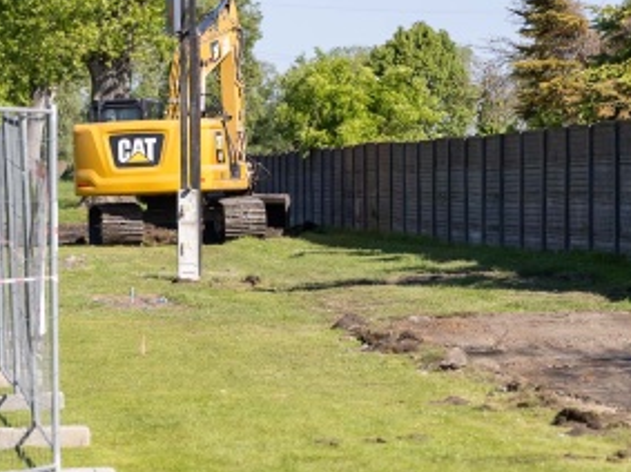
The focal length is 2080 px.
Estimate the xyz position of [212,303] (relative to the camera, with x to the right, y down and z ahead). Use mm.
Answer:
(-1270, 842, 25781)

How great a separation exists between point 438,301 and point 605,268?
577 cm

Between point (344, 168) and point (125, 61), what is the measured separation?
6448 millimetres

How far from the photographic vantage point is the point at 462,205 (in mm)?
42380

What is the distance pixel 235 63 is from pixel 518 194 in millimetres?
8730

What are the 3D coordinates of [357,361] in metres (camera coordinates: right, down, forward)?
(0.37, 1.10, 18.30)

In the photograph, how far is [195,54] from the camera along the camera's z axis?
104 feet

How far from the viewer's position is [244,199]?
44939 millimetres

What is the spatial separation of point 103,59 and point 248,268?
836 inches

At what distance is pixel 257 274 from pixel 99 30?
65.8 feet

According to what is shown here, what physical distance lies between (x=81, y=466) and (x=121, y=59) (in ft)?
141

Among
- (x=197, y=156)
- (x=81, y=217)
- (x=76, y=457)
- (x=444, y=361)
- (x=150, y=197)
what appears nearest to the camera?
(x=76, y=457)

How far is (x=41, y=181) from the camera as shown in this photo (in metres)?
12.5

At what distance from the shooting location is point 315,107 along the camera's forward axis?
260ft

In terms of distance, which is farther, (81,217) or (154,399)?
(81,217)

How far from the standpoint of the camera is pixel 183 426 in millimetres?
14168

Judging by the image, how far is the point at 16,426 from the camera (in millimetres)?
14199

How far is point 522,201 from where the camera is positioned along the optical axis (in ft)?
125

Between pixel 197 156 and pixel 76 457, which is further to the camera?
pixel 197 156

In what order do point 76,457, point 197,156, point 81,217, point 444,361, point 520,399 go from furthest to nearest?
1. point 81,217
2. point 197,156
3. point 444,361
4. point 520,399
5. point 76,457

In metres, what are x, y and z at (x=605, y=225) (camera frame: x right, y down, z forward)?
(4.56, -0.16, 32.86)

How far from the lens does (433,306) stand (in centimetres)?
2448

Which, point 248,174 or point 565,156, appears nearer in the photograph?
point 565,156
